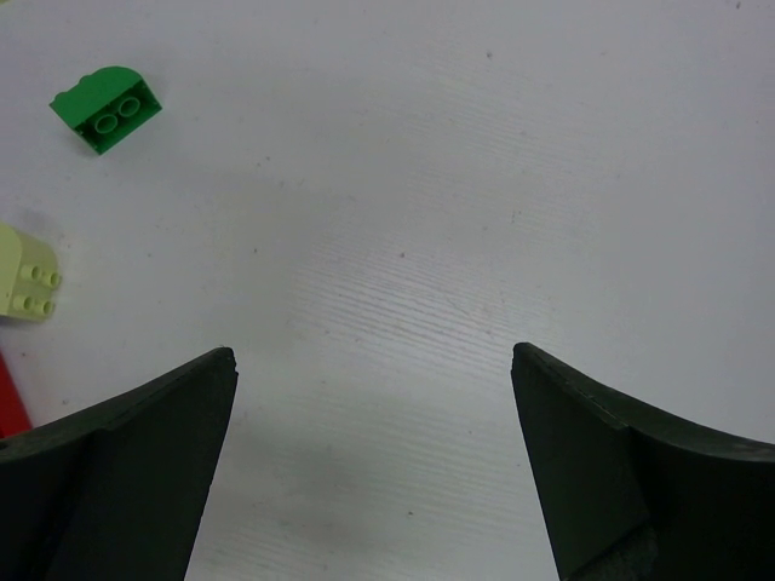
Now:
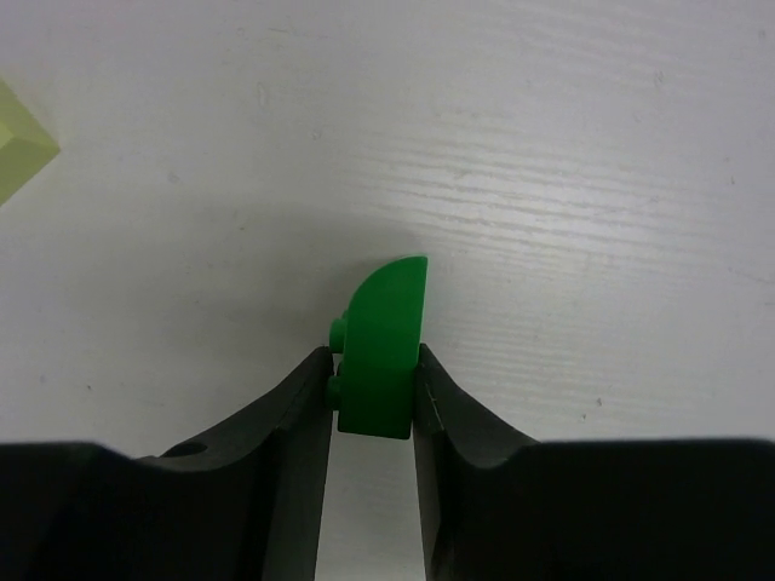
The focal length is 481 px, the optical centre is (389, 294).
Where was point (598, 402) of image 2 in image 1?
[267, 159]
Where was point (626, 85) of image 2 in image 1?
[301, 21]
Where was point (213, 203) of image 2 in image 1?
[85, 34]
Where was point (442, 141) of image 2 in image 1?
[208, 28]
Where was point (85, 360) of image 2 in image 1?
out of view
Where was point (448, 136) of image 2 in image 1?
[212, 27]
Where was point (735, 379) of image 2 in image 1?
[342, 159]
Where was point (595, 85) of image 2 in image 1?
[286, 18]
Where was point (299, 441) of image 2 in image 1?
on the gripper
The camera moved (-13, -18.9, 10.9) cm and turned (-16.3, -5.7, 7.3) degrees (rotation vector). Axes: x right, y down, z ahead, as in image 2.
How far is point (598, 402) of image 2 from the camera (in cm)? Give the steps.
Match in image 1: (267, 159)
Lens distortion: small
Without the rotation = (267, 159) rotated by (16.3, 5.7, -7.3) degrees = (278, 16)
Shift in y = 16 − 402 = -386 px
Pixels from centre = 16 − 294 = -278 px
Depth = (focal length × move down − pixels from centre × move ahead) ÷ shift = (481 × (-18.9) − (-278) × 10.9) ÷ (-386) = (-9090.9 − (-3030.2)) ÷ (-386) = -6060.7 ÷ (-386) = 15.7 cm
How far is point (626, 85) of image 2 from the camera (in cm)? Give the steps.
Match in image 1: (301, 21)
Lens distortion: small
Without the rotation = (301, 21) rotated by (16.3, 5.7, -7.3) degrees = (284, -178)
Shift in x = 284 − 626 = -342 px
Pixels from centre = 284 − 389 = -105 px
Depth = (focal length × move right − pixels from centre × move ahead) ÷ shift = (481 × (-13) − (-105) × 10.9) ÷ (-342) = (-6253 − (-1144.5)) ÷ (-342) = -5108.5 ÷ (-342) = 14.9 cm
